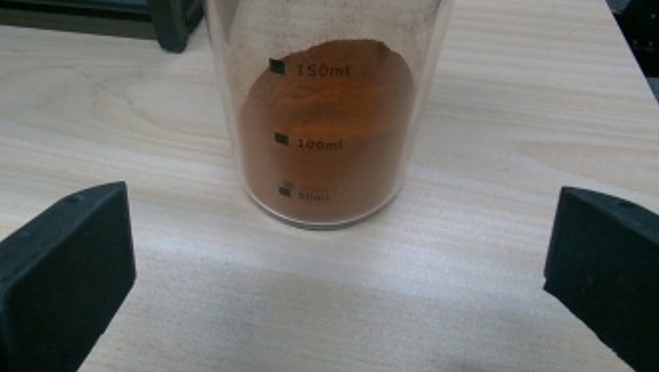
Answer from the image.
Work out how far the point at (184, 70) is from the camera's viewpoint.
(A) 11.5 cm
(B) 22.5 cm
B
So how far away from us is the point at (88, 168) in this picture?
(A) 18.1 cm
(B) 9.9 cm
A
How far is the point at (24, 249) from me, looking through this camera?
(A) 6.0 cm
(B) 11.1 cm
A
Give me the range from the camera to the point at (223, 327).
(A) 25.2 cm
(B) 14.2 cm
B
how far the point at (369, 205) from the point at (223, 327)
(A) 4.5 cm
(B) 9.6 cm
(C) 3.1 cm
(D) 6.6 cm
D
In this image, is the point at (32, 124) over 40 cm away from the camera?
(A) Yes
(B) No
B
